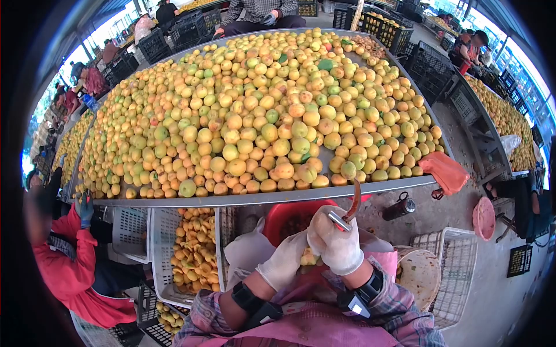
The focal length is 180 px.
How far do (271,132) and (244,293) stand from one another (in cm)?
39.3

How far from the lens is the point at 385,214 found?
800mm

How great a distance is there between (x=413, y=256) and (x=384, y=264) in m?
0.43

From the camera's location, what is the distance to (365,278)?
228 millimetres

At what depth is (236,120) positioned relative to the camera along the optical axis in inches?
19.55

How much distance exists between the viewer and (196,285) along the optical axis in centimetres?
56.6

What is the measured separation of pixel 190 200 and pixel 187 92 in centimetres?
40.7

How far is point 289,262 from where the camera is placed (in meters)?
0.27

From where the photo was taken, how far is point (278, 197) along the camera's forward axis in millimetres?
431

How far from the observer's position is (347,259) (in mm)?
218

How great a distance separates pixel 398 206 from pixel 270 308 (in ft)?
2.26

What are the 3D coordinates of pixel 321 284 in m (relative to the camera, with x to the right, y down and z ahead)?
(0.073, 0.275, 0.381)

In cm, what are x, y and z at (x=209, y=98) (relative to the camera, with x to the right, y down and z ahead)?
(-30.6, -28.1, 55.9)

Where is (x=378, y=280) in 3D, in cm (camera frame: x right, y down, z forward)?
(14.1, 17.3, 23.0)

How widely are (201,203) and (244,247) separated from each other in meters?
0.17

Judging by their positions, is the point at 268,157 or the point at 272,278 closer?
the point at 272,278

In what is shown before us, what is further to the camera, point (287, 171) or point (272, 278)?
point (287, 171)

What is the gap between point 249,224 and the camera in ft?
2.68

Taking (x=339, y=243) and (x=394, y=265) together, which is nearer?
(x=339, y=243)

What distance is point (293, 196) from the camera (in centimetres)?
43.2

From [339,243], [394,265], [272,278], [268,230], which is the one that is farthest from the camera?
[268,230]

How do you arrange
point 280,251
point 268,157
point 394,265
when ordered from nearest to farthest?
point 280,251 < point 394,265 < point 268,157

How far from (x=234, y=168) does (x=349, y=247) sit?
351mm
